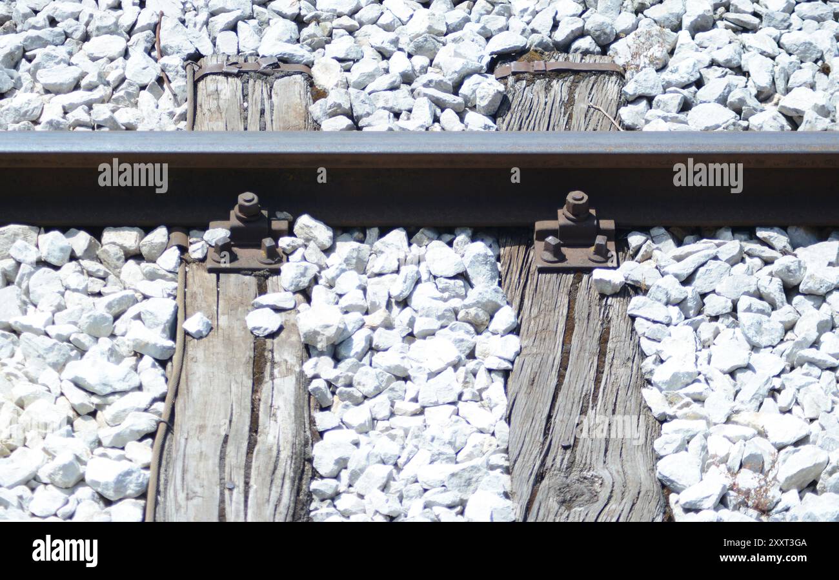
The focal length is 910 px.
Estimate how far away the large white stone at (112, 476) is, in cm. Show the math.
Edges: (84, 476), (147, 484)
Physical span: about 19.3 cm
Apparent span = sqrt((147 - 84)^2 + (484 - 476)^2) = 64 px
Distance from the camera = focal length * physical span / apparent span = 910 * 19.3 / 64 = 274.4 cm
